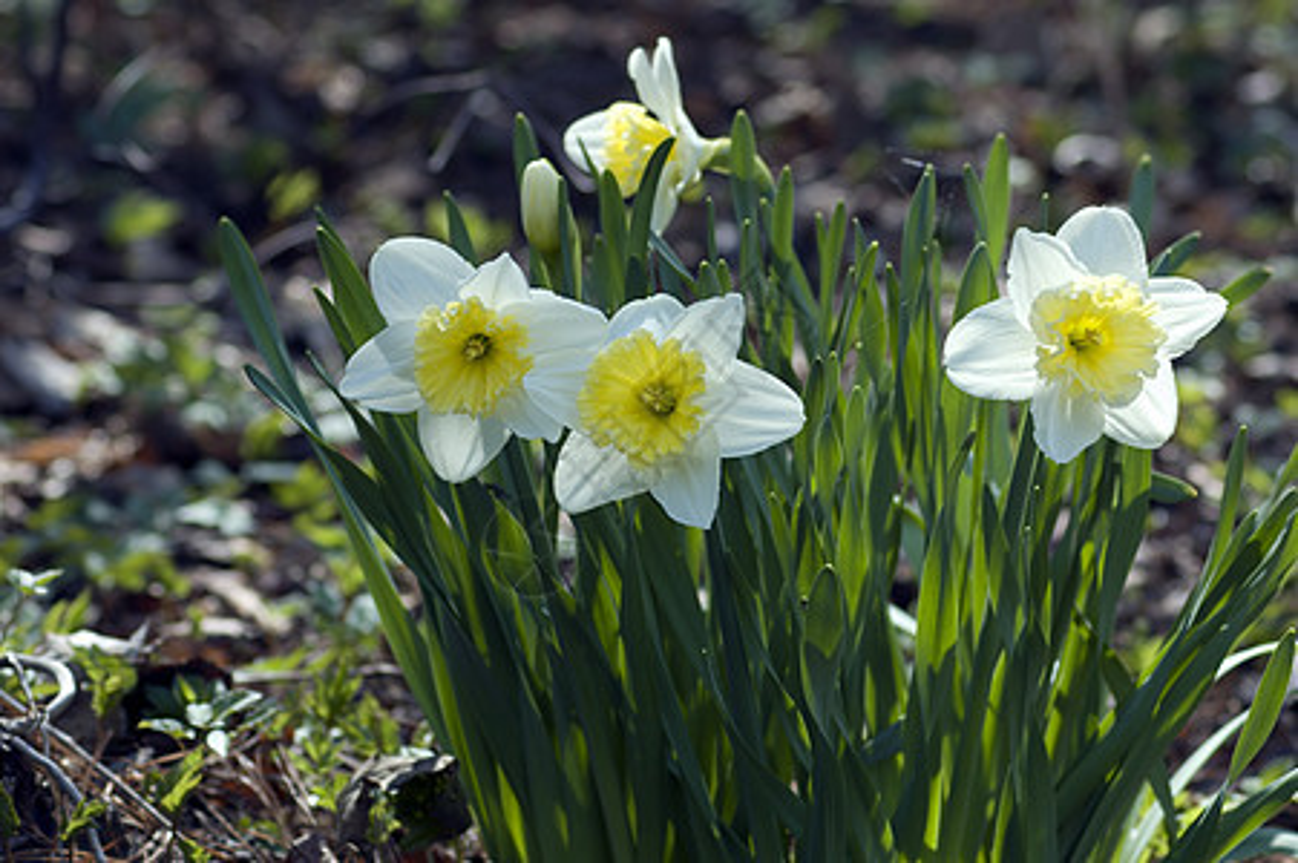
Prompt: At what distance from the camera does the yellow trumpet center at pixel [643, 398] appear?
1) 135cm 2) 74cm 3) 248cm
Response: 2

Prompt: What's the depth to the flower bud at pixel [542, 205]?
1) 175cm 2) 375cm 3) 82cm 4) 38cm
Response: 3

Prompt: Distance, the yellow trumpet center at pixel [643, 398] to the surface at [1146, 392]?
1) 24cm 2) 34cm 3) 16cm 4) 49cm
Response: 3

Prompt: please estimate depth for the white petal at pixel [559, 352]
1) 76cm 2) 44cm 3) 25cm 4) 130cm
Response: 1

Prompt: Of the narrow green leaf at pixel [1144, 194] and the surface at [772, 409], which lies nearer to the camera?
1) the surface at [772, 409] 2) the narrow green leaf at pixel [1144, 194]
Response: 1

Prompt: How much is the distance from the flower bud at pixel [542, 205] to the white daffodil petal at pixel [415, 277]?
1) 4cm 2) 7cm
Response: 2

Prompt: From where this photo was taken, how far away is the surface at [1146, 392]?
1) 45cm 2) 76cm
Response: 2

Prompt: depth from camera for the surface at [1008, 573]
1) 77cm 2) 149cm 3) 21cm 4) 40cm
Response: 1

